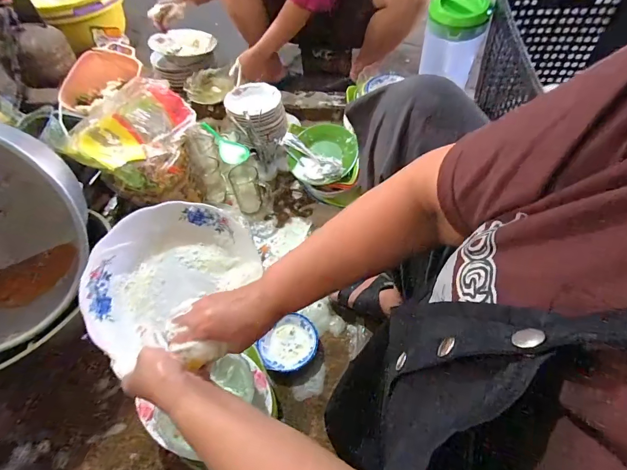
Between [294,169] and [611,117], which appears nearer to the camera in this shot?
[611,117]

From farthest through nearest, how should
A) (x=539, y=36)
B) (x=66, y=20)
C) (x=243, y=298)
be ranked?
1. (x=66, y=20)
2. (x=539, y=36)
3. (x=243, y=298)

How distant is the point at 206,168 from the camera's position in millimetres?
1019

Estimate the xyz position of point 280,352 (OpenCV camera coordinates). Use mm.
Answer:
(-67, 238, 720)

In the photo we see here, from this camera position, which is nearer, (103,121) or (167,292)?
(167,292)

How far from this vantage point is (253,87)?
3.302ft

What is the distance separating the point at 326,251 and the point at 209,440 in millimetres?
207

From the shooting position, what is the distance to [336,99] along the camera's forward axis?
114.4cm

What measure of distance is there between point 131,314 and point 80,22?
58.76 inches

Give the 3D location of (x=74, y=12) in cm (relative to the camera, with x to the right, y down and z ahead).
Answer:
(-92.2, -85.7, 136.9)

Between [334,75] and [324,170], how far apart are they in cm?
73.0

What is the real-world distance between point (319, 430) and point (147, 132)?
0.77m

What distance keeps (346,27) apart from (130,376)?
1202mm

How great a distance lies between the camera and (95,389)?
705 mm

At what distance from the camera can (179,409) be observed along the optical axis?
334 mm

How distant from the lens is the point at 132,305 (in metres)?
0.44

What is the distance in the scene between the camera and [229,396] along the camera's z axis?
365mm

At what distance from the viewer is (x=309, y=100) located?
1.12 m

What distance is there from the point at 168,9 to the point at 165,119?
1.392ft

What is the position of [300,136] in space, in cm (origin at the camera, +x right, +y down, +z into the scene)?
(-3.4, -24.8, 89.3)

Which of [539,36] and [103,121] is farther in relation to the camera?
[539,36]

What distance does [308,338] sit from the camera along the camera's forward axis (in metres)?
0.73

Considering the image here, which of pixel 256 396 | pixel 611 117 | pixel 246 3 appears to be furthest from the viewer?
pixel 246 3
